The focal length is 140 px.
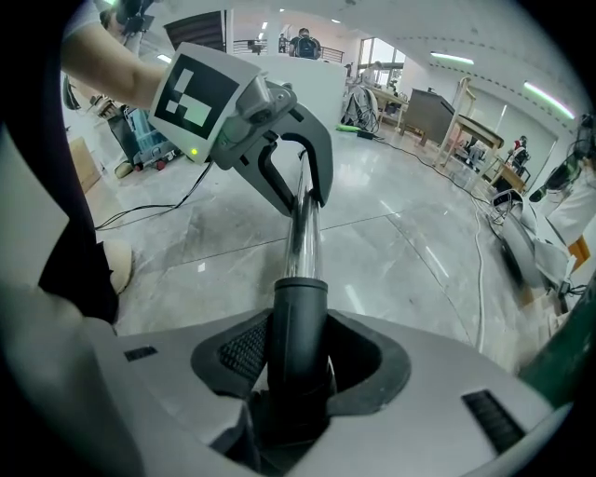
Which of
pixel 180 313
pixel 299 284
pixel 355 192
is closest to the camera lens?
pixel 299 284

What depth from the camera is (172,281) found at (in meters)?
0.17

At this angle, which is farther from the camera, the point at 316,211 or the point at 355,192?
the point at 355,192

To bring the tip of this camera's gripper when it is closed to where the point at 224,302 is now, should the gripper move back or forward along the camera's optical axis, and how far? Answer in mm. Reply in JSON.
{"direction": "forward", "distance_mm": 56}

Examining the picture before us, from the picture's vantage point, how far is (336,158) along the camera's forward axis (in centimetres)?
48.8

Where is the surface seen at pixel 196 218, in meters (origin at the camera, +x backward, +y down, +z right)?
(-0.257, -0.044, -0.217)

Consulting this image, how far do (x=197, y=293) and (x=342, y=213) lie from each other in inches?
11.39

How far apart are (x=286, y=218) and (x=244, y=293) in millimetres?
152

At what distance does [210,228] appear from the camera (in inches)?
9.46

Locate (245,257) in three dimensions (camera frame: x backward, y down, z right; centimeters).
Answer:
(-20.7, 2.8, -8.3)

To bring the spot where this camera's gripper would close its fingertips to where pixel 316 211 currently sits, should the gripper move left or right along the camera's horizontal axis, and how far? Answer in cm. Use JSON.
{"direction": "right", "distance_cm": 2.5}

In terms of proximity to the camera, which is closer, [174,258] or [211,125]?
[211,125]

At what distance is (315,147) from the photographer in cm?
13.1

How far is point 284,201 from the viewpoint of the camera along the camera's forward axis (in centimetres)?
17.0

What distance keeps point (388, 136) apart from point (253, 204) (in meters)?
1.71

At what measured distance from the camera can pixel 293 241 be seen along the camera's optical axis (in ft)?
0.42

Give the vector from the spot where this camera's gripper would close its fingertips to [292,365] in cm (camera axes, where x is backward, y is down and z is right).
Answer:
(3.7, 2.5, 0.3)

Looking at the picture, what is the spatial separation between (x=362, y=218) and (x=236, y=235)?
0.817 feet

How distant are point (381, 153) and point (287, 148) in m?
0.52

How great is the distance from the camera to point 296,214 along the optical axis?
148 mm

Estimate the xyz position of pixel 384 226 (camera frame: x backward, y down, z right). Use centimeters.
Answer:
(-26.6, -2.6, 17.6)

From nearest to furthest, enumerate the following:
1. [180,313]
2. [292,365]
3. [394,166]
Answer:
1. [292,365]
2. [180,313]
3. [394,166]

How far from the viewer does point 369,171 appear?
0.44 meters

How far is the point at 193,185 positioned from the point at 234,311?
385 millimetres

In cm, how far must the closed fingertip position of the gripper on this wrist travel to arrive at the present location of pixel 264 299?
7.8

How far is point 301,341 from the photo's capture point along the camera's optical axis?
0.260ft

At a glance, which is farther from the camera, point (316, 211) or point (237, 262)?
point (237, 262)
